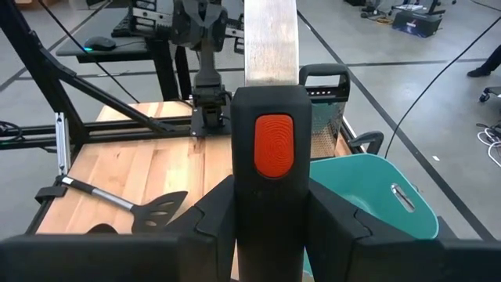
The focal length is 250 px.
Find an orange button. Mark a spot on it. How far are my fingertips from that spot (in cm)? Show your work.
Where the fingertips would meet: at (272, 186), depth ≈ 10.9 cm
Orange button: at (274, 137), depth ≈ 8.0 cm
Ahead = object depth − fingertip depth = 8.0 − 10.9 = -2.9 cm
Right of the fingertips ≈ -0.2 cm
Down from the fingertips ≈ -2.0 cm
Distance = √(ahead² + right² + down²) = √((-2.9)² + (-0.2)² + (-2.0)²) = 3.5 cm
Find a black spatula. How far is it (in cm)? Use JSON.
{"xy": [153, 214], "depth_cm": 51.7}
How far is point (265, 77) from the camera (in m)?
0.087
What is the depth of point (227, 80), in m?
2.782
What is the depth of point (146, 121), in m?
0.678
